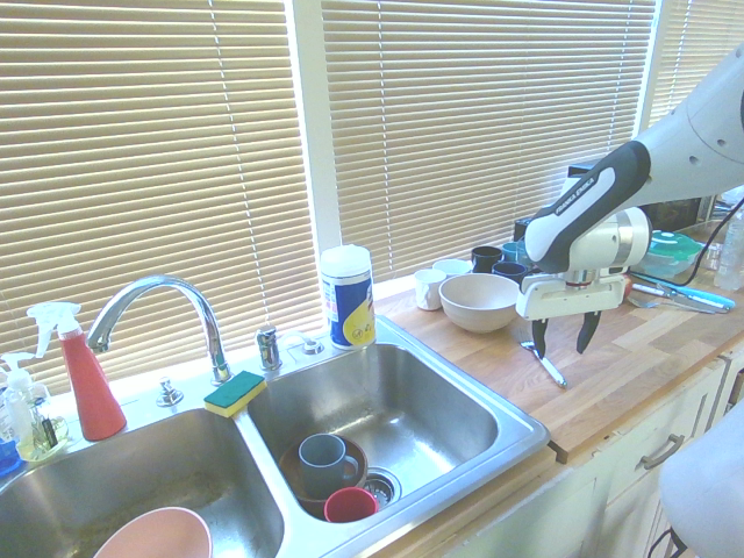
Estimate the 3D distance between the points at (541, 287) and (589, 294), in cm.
10.1
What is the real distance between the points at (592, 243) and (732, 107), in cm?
26.0
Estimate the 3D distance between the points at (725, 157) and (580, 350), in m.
0.519
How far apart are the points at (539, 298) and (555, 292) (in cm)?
2.9
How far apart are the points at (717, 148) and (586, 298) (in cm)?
42.0
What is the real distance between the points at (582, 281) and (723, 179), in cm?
32.9
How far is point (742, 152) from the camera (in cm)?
42.8
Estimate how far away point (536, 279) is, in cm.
80.3
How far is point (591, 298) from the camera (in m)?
0.825
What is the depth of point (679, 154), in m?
0.473
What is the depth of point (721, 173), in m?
0.460
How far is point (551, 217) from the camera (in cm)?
64.2
